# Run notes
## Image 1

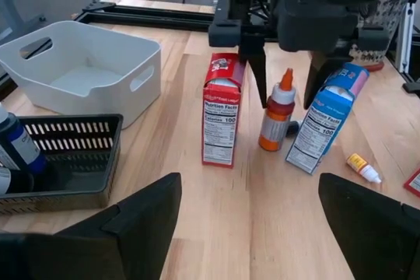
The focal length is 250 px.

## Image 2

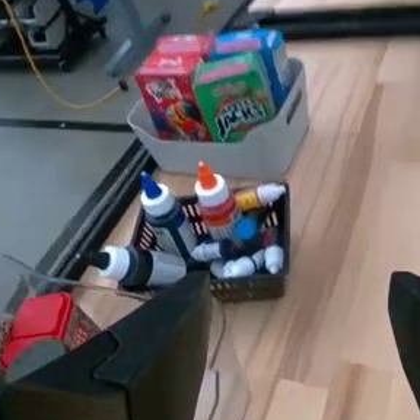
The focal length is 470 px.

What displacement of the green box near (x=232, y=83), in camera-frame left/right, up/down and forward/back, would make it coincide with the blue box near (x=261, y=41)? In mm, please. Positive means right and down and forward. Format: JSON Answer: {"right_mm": 31, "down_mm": -49, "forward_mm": 13}
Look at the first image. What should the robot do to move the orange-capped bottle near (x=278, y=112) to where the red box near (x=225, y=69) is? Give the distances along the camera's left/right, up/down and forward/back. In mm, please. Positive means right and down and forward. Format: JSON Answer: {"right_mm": -63, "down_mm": -39, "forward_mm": -47}
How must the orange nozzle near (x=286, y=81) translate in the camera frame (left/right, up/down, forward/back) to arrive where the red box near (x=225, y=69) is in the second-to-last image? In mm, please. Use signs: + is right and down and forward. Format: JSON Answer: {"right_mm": -69, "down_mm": -7, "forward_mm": -28}
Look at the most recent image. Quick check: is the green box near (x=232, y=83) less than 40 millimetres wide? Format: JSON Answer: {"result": false}
